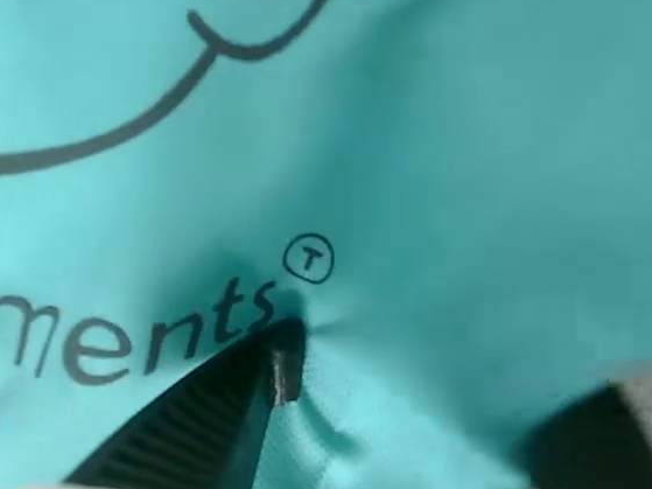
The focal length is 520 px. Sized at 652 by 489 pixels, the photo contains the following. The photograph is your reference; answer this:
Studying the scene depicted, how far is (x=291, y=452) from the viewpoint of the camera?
0.434ft

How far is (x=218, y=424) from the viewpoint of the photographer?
94mm

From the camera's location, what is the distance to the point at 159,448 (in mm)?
87

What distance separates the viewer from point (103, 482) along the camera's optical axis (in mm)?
80

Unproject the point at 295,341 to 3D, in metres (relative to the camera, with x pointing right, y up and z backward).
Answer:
(-0.007, -0.022, -0.118)

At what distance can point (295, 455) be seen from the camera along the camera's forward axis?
0.13 meters

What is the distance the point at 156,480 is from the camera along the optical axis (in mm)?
81

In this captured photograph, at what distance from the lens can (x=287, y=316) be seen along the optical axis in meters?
0.12

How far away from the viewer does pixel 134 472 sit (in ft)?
0.27

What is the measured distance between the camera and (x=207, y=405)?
0.10m
